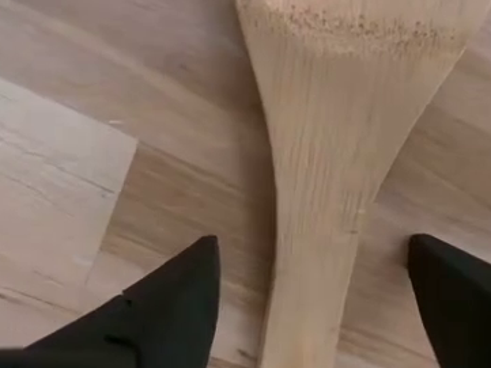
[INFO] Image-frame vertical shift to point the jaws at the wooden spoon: up
